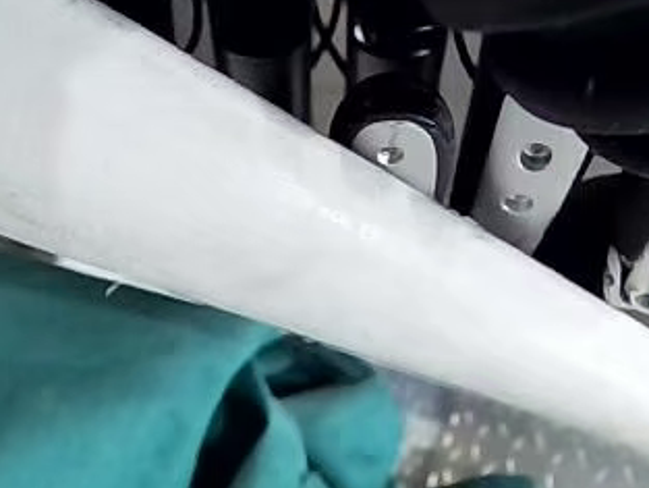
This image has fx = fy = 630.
The depth of the point at (386, 210) is 6.7 centimeters.
The range from the camera to the point at (500, 362) is 8.0 centimeters.
The range from the camera to the point at (316, 314) is 7.1 centimeters.
The point at (587, 163) is at a depth of 8.0 centimeters.
The z-distance from the camera to the point at (413, 144) is 8.0 centimeters.
From the look of it, the point at (100, 244) is 6.1 centimeters from the camera.
From the viewpoint of this photo, the point at (459, 293) is 7.3 centimeters away.
